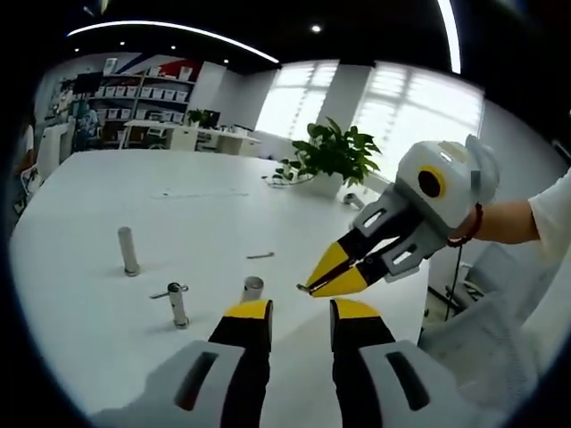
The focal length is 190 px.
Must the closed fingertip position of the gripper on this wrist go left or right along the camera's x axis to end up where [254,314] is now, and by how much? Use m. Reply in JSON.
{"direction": "left", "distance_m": 0.024}

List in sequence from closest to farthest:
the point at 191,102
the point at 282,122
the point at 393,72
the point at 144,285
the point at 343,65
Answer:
the point at 144,285 → the point at 393,72 → the point at 343,65 → the point at 282,122 → the point at 191,102

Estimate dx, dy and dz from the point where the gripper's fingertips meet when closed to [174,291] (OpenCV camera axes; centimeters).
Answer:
(-11.1, 0.7, 1.6)

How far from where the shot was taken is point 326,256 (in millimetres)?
163

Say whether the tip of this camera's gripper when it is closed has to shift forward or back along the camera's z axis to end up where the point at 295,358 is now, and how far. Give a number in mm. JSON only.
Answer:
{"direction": "forward", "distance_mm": 55}

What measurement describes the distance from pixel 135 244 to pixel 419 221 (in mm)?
383

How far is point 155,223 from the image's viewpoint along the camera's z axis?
286 mm

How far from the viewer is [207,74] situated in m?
3.77

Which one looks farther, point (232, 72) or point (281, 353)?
point (232, 72)

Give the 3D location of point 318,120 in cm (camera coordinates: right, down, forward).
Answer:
(36.9, -161.3, 285.6)

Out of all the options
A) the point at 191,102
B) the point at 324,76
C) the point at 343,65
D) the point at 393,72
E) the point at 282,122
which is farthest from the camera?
the point at 191,102

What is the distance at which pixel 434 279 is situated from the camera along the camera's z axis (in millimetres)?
1768

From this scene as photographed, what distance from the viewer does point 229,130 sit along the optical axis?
11.682 ft

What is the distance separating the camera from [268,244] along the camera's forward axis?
1.209 ft

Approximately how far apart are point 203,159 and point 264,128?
11.828 ft

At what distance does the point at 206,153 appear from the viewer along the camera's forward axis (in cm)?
93.2

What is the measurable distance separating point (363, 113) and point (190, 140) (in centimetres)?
268.8

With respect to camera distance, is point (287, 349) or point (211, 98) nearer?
point (287, 349)

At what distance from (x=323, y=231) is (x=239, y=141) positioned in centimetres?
325.2

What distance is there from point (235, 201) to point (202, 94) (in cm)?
546.8

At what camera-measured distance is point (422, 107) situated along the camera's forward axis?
178.2cm

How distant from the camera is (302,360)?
170 mm

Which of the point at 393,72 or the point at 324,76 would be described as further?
the point at 324,76

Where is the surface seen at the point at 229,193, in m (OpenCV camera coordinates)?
(-0.199, -0.069, 0.532)

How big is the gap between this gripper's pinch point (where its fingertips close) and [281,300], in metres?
0.15

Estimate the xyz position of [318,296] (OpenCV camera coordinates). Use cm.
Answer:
(1.8, 6.9, 15.3)

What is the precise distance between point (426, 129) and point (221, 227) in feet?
8.48
